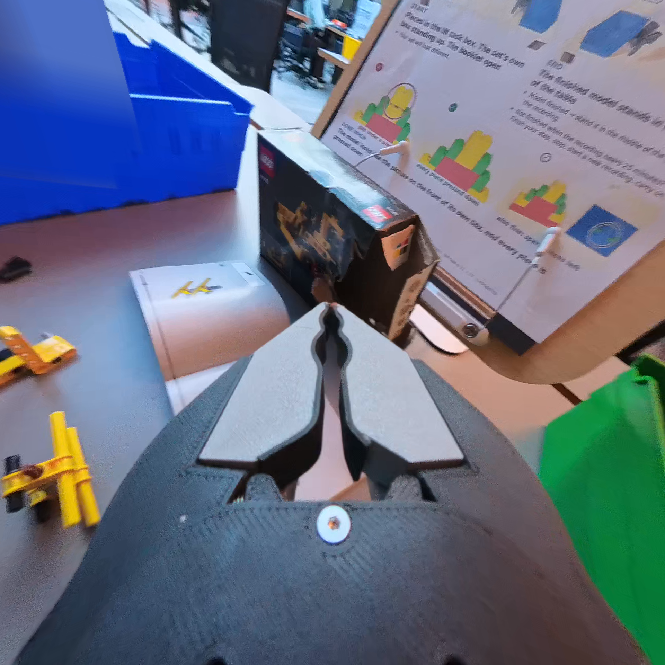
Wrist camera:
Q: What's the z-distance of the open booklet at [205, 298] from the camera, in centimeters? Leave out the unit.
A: 21.7
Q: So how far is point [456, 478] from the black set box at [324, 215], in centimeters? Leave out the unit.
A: 19.0
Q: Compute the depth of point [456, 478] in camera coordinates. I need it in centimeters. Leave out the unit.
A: 6.1
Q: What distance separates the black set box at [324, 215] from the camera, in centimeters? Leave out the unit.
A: 20.6
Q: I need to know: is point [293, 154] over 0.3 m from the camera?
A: No
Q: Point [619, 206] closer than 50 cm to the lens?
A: Yes
